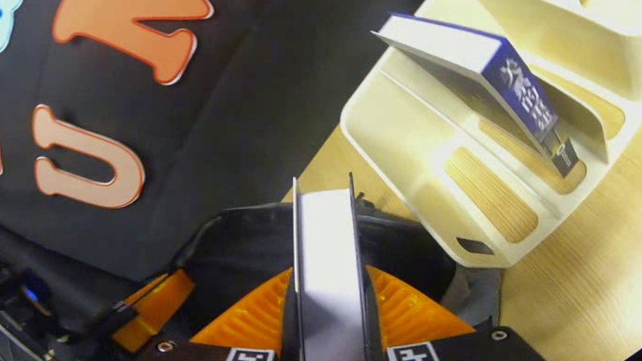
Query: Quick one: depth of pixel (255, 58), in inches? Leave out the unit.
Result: 19.7
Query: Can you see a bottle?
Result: no
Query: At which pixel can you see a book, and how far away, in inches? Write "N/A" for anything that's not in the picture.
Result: (331, 304), 5.0 inches
